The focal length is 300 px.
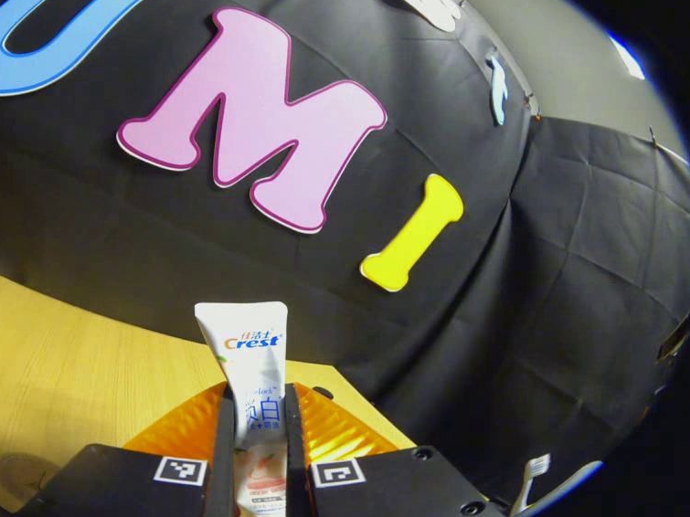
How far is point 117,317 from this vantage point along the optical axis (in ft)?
1.270

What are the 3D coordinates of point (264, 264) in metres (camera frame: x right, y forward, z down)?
(-0.136, 0.482, 0.012)

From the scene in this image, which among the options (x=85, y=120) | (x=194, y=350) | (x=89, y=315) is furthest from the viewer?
(x=194, y=350)

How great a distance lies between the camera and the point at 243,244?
1.468 ft

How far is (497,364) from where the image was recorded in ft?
2.420

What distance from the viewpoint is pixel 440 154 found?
0.580m

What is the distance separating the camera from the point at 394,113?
1.593 feet

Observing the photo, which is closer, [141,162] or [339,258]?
[141,162]

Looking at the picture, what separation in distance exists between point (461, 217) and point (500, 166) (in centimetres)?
26.6

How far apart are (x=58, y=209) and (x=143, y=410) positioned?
35.0 centimetres

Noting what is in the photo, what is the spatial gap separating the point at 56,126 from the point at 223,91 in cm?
24.9

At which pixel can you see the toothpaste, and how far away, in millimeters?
(254, 395), 113 millimeters

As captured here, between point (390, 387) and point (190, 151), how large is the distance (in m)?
0.870

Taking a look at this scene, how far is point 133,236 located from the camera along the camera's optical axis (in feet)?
1.130

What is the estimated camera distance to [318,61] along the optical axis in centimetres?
37.0

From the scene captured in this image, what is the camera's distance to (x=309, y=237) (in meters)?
0.505

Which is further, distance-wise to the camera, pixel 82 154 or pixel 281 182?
pixel 281 182

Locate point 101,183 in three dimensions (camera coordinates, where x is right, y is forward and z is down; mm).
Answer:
(-323, 285, -123)
